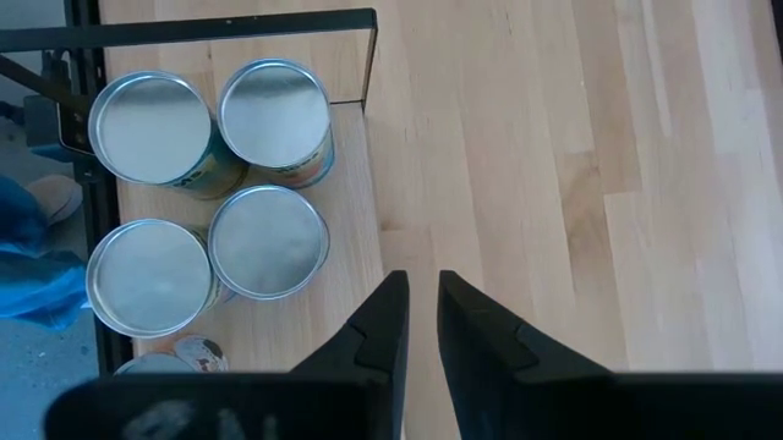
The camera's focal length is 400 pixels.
What is the projected distance from the fingertips to the grey-topped can at (267, 248) along the approach direction? Use a full sentence. The forward offset of the grey-topped can at (267, 248) from the gripper's fingertips along the gripper's axis is 12.3 centimeters.
Need the left-right offset of the grey-topped can at (267, 248) wrt the fingertips. Use a full sentence. The side-to-side move that centers the gripper on the grey-topped can at (267, 248) is 8.6 centimeters left.
